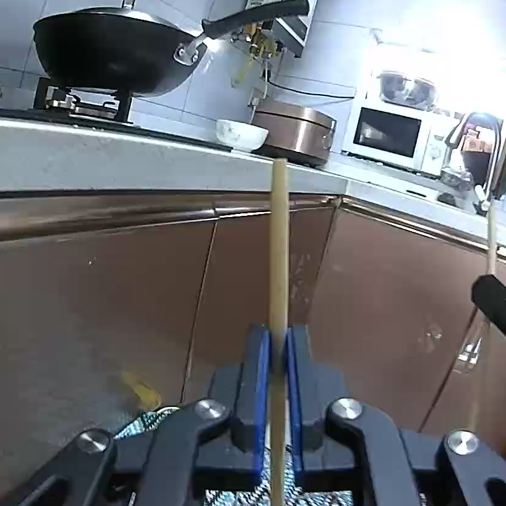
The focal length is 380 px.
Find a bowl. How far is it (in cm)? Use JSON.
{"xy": [241, 136], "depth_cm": 118.1}
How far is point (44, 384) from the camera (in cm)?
26.7
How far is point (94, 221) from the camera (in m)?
0.284
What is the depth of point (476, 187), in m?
1.171
